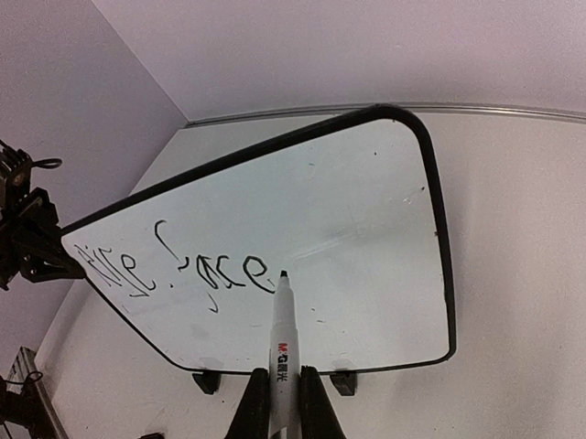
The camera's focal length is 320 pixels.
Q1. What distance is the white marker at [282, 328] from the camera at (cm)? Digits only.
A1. 10.9

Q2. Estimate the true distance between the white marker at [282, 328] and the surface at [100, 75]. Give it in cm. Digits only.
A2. 77.7

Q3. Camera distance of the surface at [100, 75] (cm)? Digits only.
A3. 61.3

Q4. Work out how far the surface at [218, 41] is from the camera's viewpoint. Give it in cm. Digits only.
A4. 54.4

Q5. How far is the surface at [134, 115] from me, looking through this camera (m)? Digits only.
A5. 0.711

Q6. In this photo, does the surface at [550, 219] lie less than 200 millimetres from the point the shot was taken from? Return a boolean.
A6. False

